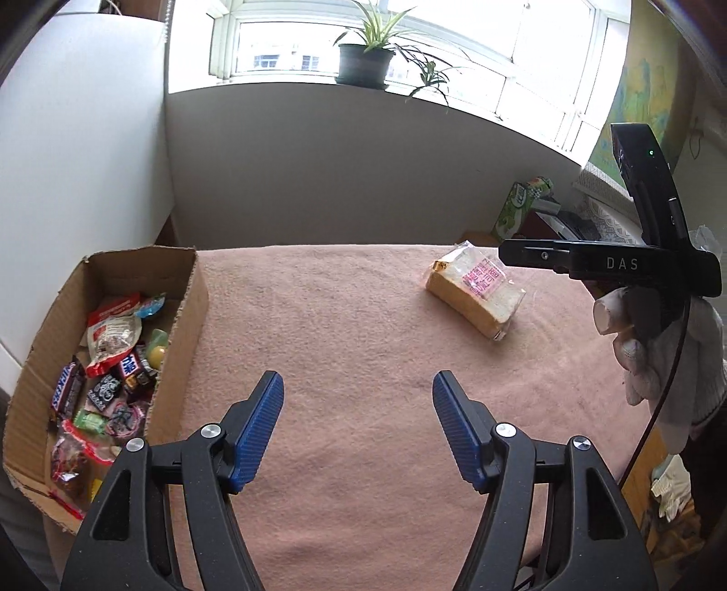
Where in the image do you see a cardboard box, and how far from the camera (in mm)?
[193,313], 216 mm

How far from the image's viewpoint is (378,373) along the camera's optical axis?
25.0 cm

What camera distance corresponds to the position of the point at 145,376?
0.162 m

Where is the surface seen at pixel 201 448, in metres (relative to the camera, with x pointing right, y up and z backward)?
(-0.044, -0.041, -0.062)

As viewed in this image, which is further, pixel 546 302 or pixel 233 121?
pixel 233 121

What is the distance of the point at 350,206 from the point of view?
806 millimetres

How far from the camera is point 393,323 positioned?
0.293 meters

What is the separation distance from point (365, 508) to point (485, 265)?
301 mm

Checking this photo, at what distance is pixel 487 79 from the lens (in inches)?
45.90

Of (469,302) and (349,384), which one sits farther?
(469,302)

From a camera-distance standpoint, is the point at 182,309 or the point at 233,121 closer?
the point at 182,309

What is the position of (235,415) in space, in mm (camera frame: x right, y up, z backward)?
(-40, -37, -79)

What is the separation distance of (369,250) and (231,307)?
7.61 inches

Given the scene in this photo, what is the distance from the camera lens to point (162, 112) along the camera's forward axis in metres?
0.433

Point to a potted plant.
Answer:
(366, 58)

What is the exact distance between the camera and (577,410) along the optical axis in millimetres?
238

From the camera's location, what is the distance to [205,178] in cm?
61.7

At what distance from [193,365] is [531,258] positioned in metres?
0.291

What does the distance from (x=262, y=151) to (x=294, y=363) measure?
1.991ft

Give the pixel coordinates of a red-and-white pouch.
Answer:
(112,332)
